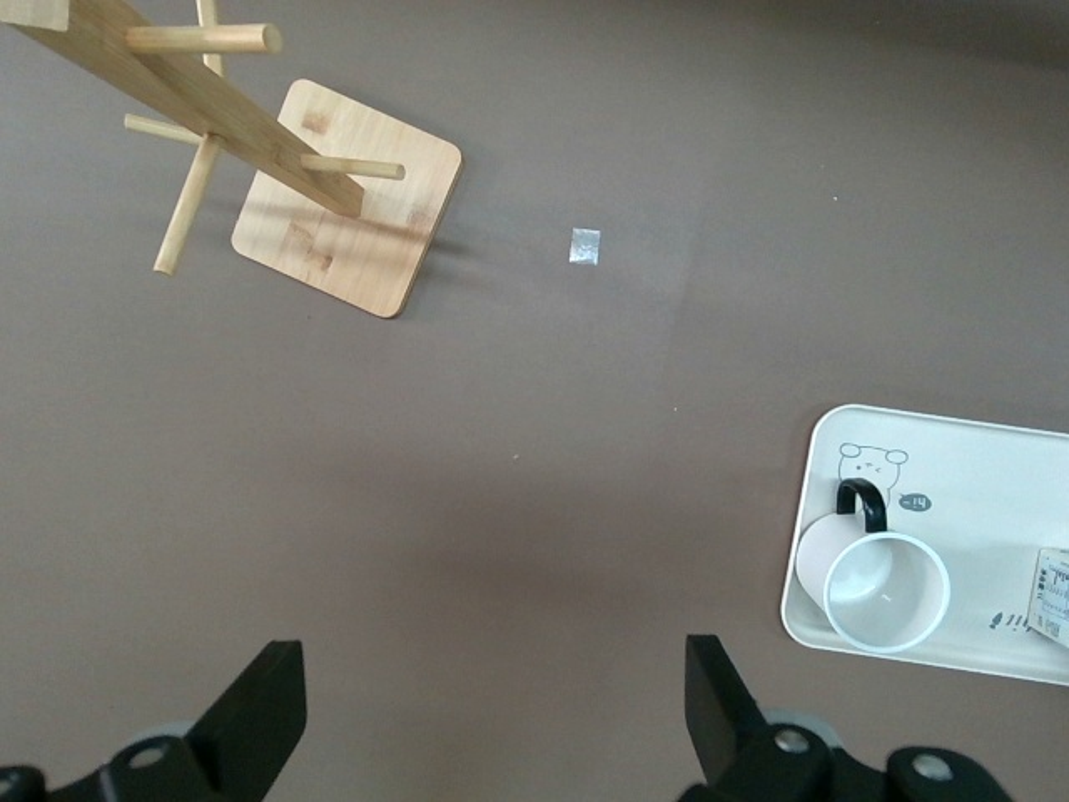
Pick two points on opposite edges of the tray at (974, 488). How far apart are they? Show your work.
Physical span ~ 21.8 cm
Opposite edges: (922, 662), (956, 419)
Span in the image = sqrt((956 - 922)**2 + (662 - 419)**2) = 245 px
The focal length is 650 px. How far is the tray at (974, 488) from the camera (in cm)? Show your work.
Distance = focal length * physical span / span in the image = 650 * 21.8 / 245 = 57.8 cm
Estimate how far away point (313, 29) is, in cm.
55.1
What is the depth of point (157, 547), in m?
0.594
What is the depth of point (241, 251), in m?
0.565
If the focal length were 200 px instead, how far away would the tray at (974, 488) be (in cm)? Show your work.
Distance = focal length * physical span / span in the image = 200 * 21.8 / 245 = 17.8 cm
